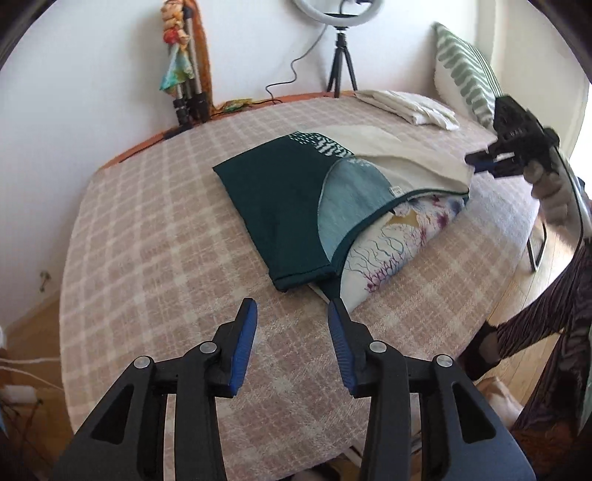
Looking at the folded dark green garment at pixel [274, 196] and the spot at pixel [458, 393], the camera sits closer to the spot at pixel [458, 393].
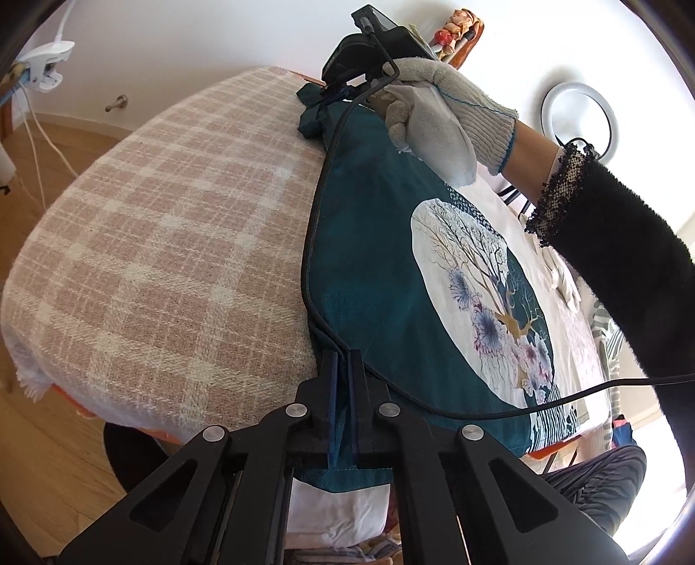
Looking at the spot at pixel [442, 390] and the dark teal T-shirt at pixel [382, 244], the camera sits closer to the spot at pixel [442, 390].
